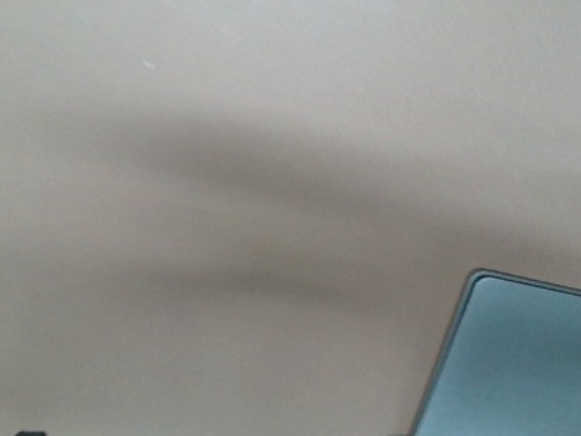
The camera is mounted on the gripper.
> Give me the range from the camera to pixel x=390, y=423. [millimetres]
457
> How far is pixel x=497, y=136 from me, looking through this camera? [millimetres]
394
> Which of these two is further from the camera: pixel x=562, y=351, pixel x=507, y=30?
pixel x=562, y=351
